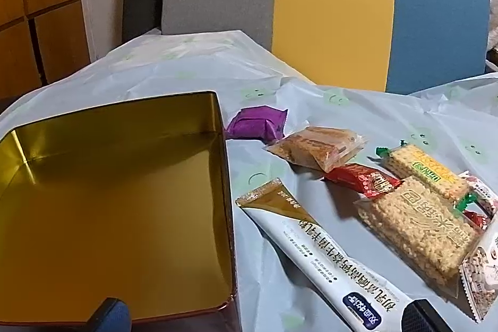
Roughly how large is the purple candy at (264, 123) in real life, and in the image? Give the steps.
Real span ≈ 5.6 cm
Edges: (232, 120), (283, 126)
Apparent span = √((283 − 232)² + (126 − 120)²) = 51 px
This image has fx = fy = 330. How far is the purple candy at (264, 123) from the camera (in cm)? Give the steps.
Distance from the camera = focal length × real span / apparent span = 330 × 5.6 / 51 = 36.2 cm
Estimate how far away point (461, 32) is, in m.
0.81
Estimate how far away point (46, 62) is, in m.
0.96
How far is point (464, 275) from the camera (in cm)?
18.9
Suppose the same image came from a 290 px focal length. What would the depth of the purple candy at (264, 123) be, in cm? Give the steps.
Distance from the camera = focal length × real span / apparent span = 290 × 5.6 / 51 = 31.8 cm
